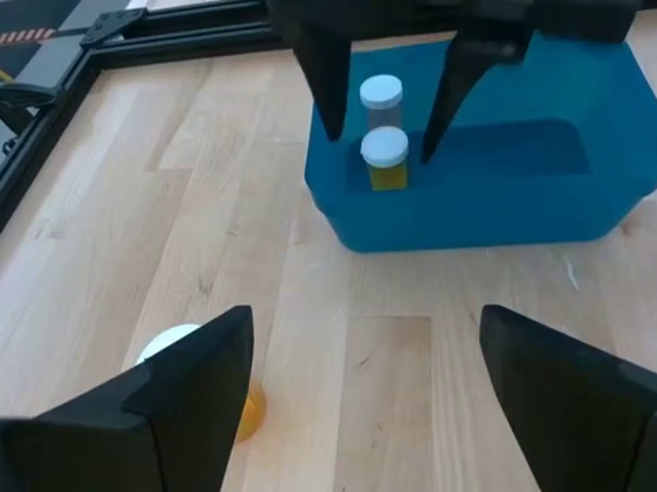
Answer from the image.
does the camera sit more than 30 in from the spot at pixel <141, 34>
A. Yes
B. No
B
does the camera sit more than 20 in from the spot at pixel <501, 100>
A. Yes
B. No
B
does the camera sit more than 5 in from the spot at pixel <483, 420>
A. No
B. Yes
B
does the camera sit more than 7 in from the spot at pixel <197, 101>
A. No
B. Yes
B
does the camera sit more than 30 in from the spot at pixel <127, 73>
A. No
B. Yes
A
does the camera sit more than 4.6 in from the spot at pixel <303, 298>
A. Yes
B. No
A
